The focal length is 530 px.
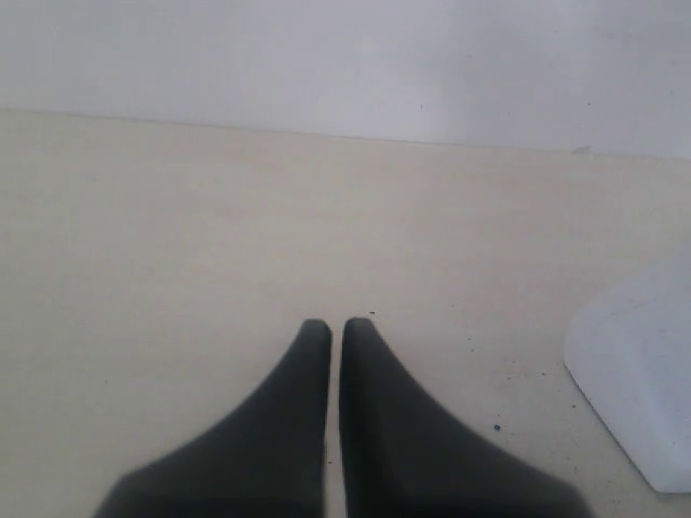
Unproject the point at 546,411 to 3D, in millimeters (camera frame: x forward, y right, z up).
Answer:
(339, 129, -112)

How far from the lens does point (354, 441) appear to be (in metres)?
0.091

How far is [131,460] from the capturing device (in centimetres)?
29.1

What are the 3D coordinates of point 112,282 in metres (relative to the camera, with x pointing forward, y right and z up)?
(0.415, -0.179, -0.037)

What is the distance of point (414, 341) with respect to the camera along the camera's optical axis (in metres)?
0.384

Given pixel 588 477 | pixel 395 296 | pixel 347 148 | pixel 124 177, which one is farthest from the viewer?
pixel 347 148

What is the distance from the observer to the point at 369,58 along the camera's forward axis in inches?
24.70

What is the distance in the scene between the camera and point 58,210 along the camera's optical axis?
1.619 ft

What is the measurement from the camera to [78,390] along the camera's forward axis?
0.328 m

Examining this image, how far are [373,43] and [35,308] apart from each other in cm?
44.0

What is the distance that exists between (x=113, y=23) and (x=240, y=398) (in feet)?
1.556

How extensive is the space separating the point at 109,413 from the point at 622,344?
0.987ft

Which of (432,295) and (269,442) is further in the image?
(432,295)

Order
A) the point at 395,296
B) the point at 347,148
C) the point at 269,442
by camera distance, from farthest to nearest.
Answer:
the point at 347,148
the point at 395,296
the point at 269,442

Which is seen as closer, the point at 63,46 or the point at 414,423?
the point at 414,423

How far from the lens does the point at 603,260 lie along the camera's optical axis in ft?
1.619

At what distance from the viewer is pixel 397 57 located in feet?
2.059

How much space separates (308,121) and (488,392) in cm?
43.1

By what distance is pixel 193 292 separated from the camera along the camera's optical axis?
41.1 centimetres

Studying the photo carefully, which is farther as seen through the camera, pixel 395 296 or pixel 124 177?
pixel 124 177

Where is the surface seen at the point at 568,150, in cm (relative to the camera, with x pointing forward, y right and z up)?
(70.2, 29.5, 11.0)

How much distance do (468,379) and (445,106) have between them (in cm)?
40.3
